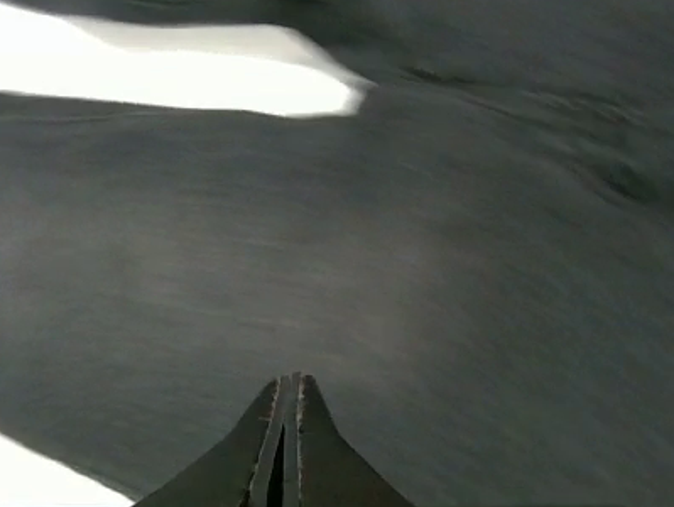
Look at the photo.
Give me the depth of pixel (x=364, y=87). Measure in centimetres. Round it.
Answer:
About 28 cm
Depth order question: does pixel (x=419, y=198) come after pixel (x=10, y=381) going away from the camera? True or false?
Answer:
False
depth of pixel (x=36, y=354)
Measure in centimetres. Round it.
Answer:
About 31 cm
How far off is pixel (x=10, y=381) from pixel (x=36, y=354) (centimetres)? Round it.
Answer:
About 2 cm
